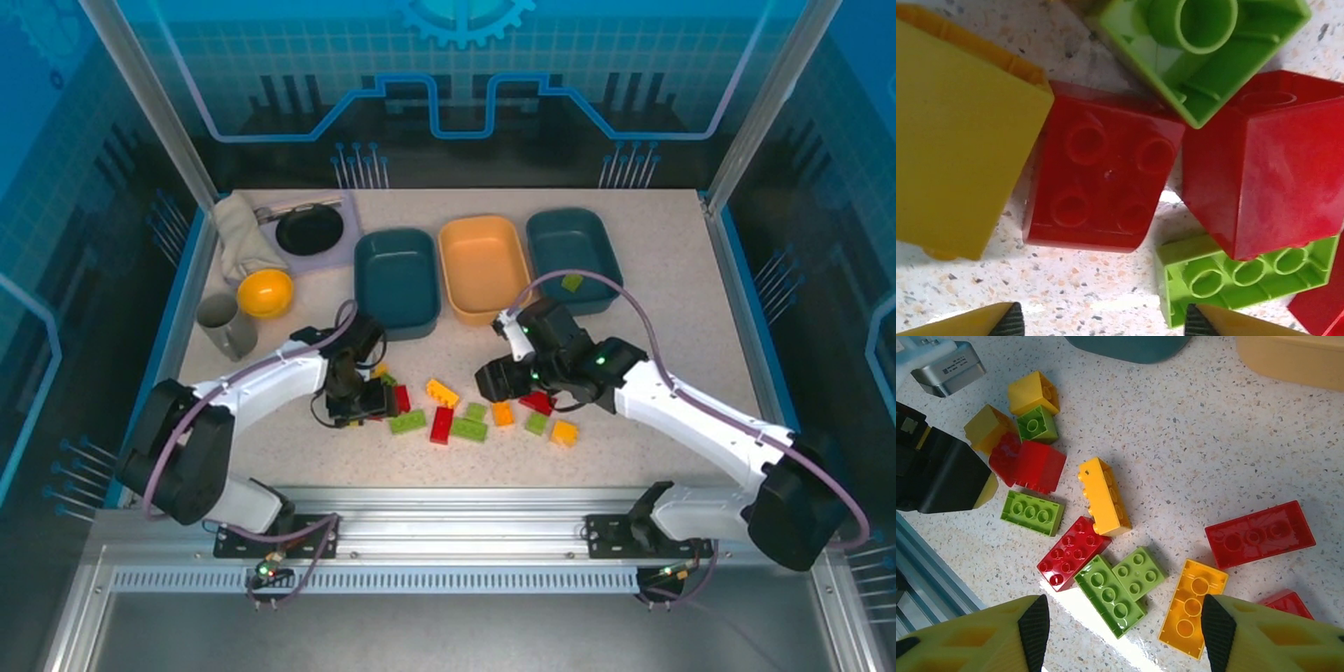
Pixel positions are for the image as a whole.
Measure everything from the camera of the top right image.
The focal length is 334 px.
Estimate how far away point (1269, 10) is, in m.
0.07
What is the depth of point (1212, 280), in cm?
11.9
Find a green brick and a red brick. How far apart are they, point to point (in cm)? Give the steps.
Green brick: pixel (1245, 276), depth ≈ 11.9 cm
Red brick: pixel (1100, 182), depth ≈ 8.0 cm
Gap across the image ≈ 6.1 cm
Depth gap = 11.9 − 8.0 = 3.9 cm
Straight-line distance = √(gap across the image² + depth gap²) = √(6.1² + 3.9²) = 7.2 cm
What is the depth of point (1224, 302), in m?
0.12
